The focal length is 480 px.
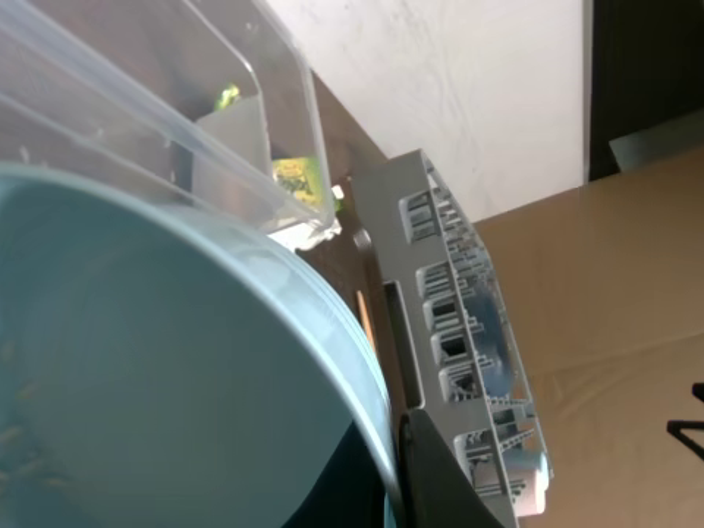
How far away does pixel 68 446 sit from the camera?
129 millimetres

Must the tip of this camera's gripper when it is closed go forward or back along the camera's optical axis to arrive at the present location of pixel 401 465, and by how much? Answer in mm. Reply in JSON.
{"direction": "back", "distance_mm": 19}

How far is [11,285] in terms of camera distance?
0.118 metres

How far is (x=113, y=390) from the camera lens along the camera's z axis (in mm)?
127

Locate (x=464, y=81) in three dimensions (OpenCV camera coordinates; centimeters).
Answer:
(17.1, -27.8, 71.1)

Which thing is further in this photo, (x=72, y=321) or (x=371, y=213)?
(x=371, y=213)

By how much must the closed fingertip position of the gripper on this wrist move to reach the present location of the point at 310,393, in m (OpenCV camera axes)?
(-0.017, -0.004, 0.016)

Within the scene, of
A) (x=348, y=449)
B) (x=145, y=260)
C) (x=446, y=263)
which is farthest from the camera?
(x=446, y=263)

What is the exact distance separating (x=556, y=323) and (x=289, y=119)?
0.968m

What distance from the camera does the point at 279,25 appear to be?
0.282m

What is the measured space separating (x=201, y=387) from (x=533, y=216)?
1.146m

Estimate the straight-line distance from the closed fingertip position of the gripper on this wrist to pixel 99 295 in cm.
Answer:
7.8

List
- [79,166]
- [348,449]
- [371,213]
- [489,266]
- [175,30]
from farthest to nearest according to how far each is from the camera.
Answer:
[489,266]
[371,213]
[175,30]
[79,166]
[348,449]

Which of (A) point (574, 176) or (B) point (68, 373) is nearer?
(B) point (68, 373)

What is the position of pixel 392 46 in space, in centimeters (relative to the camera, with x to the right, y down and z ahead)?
(5.4, -28.5, 62.0)

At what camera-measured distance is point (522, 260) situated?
3.741 feet

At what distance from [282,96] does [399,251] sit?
30.9cm

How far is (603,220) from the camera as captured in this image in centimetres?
107.1

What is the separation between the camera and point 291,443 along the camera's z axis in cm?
11.7

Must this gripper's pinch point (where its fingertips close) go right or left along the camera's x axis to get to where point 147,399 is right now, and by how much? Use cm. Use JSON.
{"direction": "left", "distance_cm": 6.0}

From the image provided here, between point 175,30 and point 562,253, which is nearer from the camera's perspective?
point 175,30

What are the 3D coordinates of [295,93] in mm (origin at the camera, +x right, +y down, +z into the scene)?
(-33, -103, 290)

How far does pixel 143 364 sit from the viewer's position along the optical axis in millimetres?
125

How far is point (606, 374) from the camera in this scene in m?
1.004

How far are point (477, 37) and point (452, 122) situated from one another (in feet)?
0.596

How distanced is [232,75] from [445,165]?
0.683 meters

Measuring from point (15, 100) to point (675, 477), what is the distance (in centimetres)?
117.3
